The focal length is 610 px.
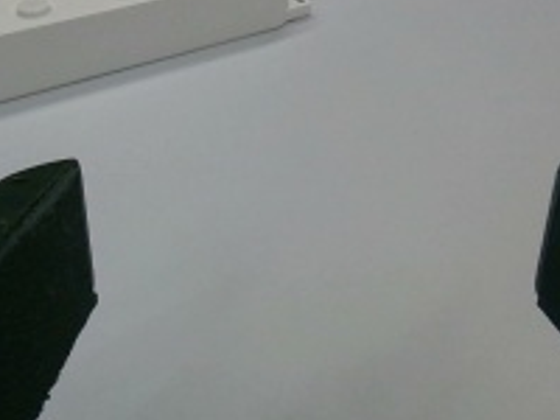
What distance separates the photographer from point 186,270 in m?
0.207

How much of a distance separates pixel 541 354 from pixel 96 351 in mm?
135

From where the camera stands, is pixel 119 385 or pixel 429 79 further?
pixel 429 79

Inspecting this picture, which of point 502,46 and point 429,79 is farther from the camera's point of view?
point 502,46

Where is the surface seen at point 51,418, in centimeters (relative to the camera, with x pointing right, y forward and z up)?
(-6.3, 16.5, -5.8)

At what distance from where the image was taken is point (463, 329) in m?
0.190

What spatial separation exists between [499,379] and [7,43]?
0.754ft

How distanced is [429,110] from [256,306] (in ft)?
0.455

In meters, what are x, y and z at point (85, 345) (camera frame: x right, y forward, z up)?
(-0.059, 0.183, -0.041)

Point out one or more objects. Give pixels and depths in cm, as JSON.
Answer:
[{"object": "power strip", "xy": [71, 21], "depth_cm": 26.5}]

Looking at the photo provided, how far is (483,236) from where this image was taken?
0.727ft

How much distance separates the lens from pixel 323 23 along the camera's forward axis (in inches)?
13.57

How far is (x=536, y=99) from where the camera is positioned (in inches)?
11.43

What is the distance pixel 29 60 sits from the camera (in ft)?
0.870

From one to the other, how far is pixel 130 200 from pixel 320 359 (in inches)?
3.90

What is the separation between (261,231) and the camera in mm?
221

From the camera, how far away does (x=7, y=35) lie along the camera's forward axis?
25.4cm
